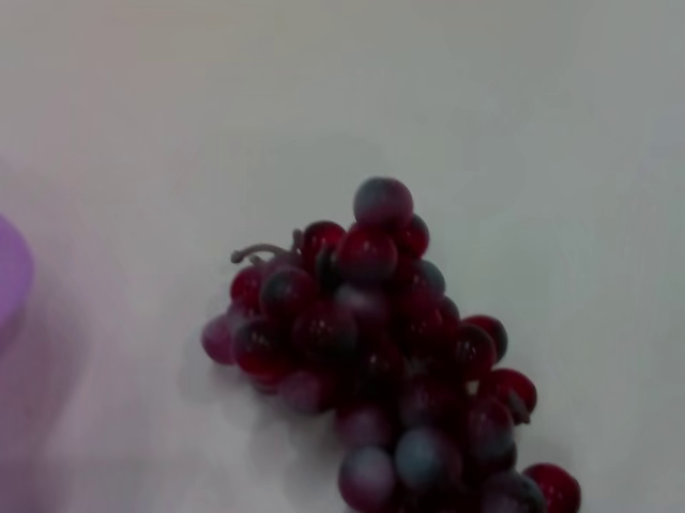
(1) Find the depth of the surface at 224,227. (Unit: meters)
Solution: 0.289 metres, roughly.
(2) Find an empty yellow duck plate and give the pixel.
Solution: I can't find the empty yellow duck plate in this picture.
(3) Please tell me the depth of the grape at 385,353 as seen from the camera. (Unit: meters)
Solution: 0.201 metres from the camera.
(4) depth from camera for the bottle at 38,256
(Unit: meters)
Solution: There isn't a bottle in this view.
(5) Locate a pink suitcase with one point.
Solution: The camera can't see the pink suitcase from here.
